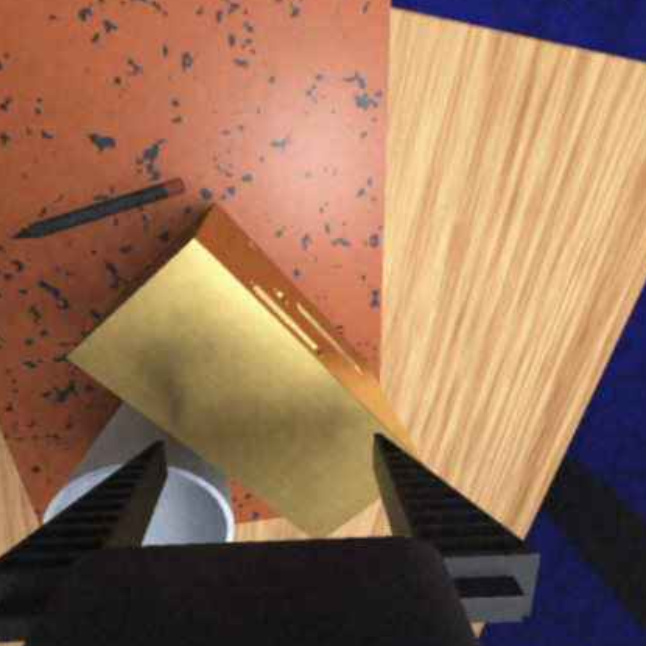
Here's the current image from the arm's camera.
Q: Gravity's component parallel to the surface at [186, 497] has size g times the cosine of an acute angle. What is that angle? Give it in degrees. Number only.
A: 7
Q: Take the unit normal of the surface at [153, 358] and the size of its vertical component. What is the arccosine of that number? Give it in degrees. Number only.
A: 0
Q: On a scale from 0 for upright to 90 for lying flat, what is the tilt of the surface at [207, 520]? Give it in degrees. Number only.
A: 7
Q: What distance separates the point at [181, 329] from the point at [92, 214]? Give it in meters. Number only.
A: 0.12
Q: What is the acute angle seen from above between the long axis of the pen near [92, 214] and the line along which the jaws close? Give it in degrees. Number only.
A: 15
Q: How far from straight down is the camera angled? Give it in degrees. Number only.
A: 28
